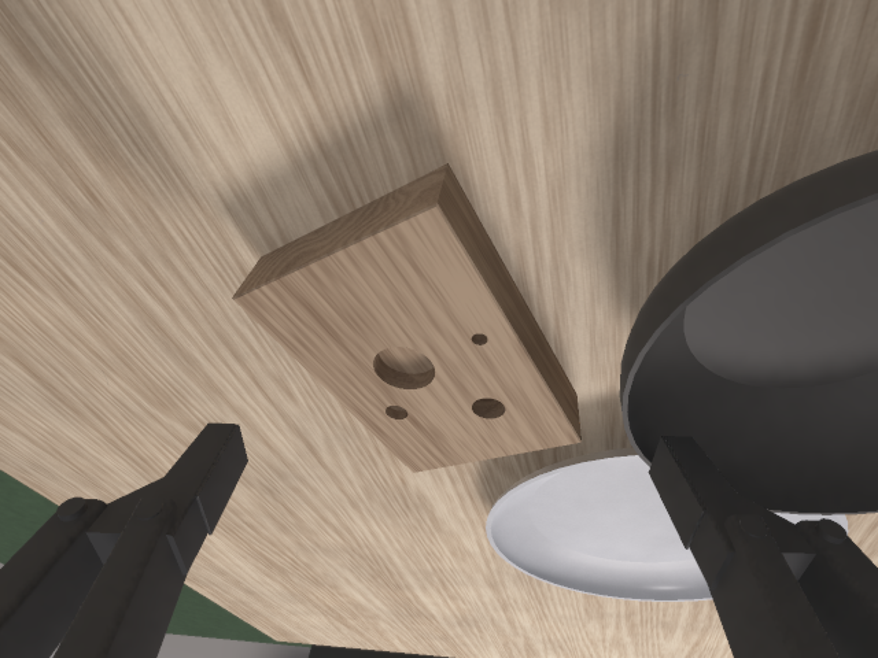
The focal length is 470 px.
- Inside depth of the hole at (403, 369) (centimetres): 0.6 cm
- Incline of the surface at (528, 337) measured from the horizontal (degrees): 90°
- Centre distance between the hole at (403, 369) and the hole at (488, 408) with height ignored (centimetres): 2.9 cm
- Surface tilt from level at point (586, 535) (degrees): 0°
